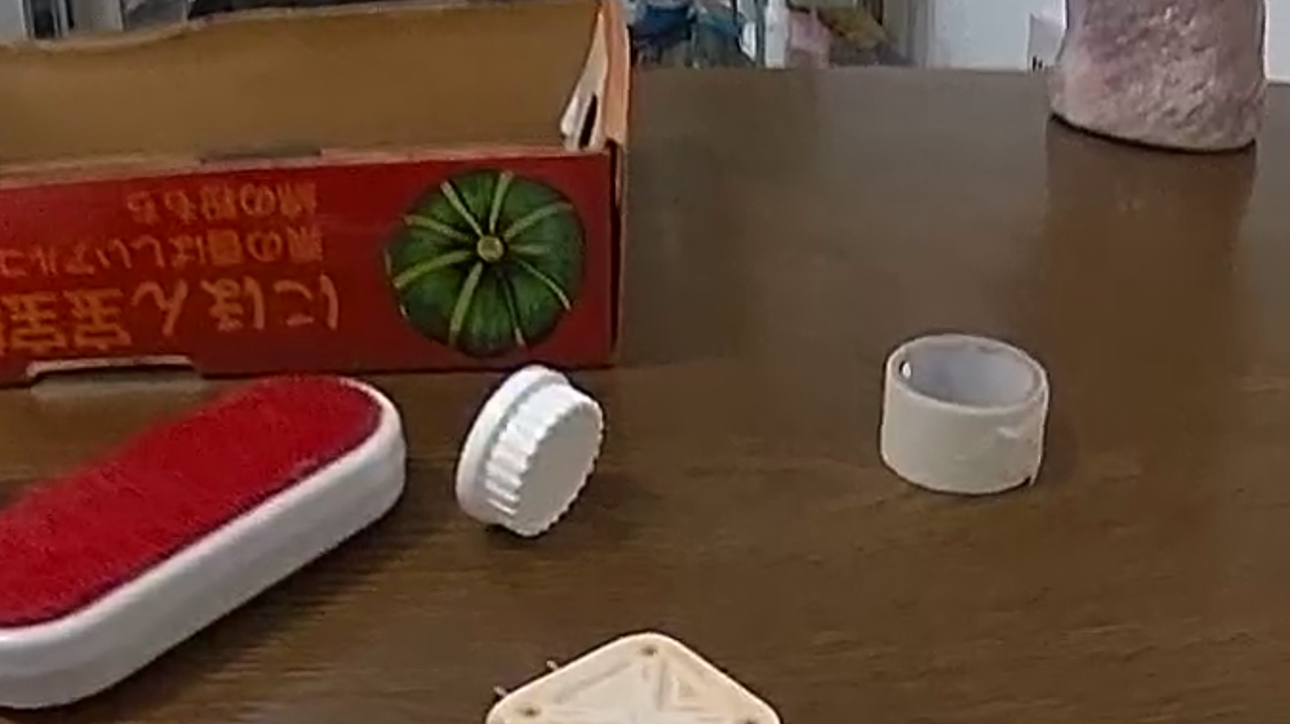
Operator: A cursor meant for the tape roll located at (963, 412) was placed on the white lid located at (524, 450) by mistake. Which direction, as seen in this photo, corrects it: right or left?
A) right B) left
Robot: A
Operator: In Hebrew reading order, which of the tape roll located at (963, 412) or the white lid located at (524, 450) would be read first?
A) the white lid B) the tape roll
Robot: B
